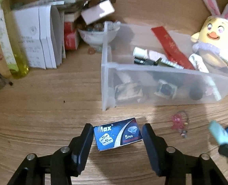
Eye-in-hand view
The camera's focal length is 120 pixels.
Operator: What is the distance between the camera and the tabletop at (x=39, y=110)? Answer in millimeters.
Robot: 162 mm
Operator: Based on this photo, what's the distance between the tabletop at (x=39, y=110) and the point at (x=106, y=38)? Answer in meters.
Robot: 0.147 m
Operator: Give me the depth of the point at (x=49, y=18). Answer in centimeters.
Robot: 15.2 cm
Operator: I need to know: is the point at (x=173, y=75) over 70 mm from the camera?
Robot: yes
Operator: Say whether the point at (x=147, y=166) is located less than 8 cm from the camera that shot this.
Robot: no
